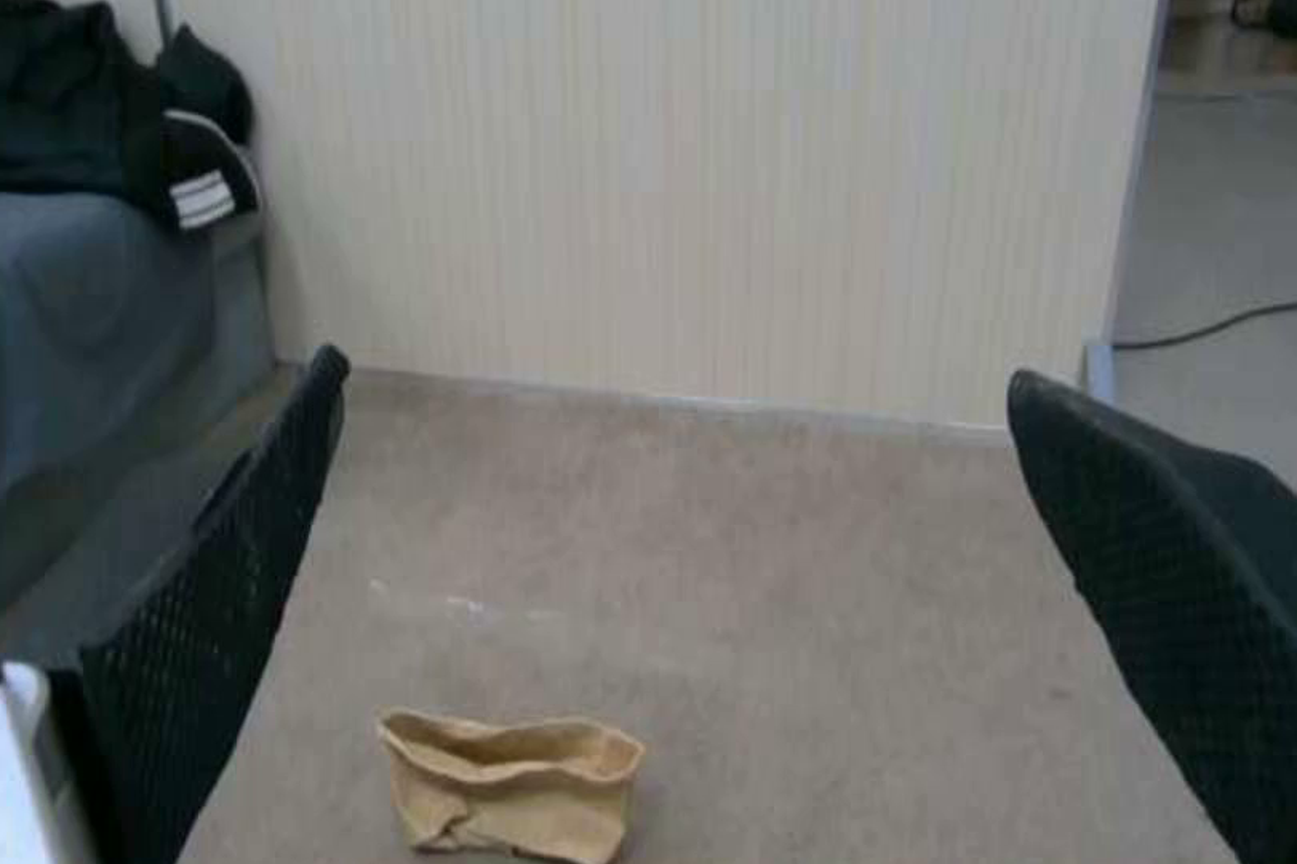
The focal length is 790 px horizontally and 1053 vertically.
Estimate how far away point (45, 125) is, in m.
0.997
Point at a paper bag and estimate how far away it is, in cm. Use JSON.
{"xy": [512, 791], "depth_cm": 59.3}
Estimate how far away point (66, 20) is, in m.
1.091
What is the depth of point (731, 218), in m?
1.058
